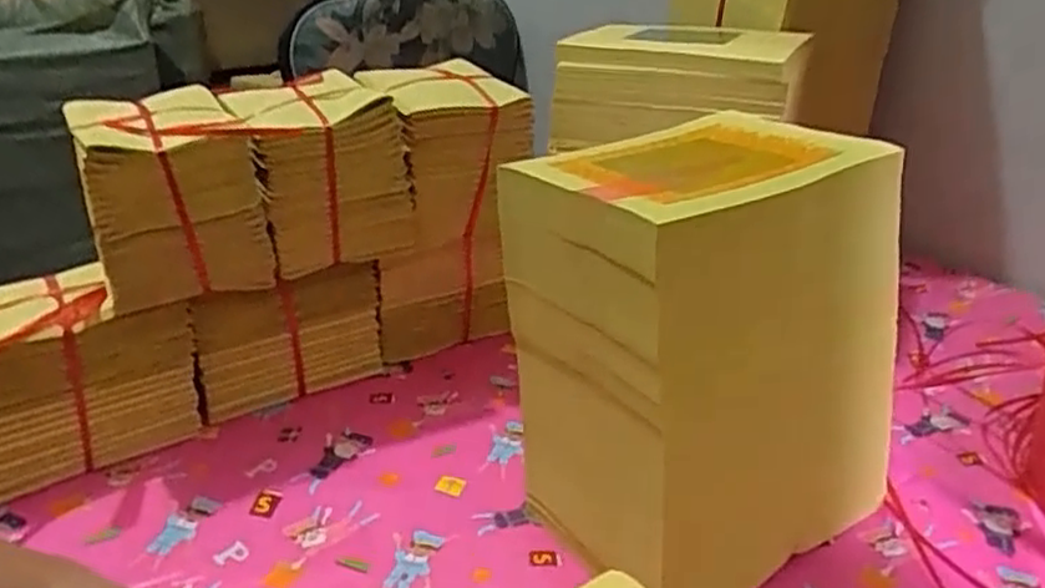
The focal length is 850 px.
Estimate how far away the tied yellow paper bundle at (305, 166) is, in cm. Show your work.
Edge pixels: (309, 76), (355, 263)
Actual size ≈ 17.5 cm
Size in pixels = √((355 - 309)² + (263 - 76)²) = 193 px
Depth = focal length × actual size / size in pixels = 850 × 17.5 / 193 = 77.1 cm
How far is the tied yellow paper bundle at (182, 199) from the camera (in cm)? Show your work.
Edge pixels: (152, 95), (195, 297)
Actual size ≈ 17.0 cm
Size in pixels = √((195 - 152)² + (297 - 95)²) = 207 px
Depth = focal length × actual size / size in pixels = 850 × 17.0 / 207 = 69.8 cm
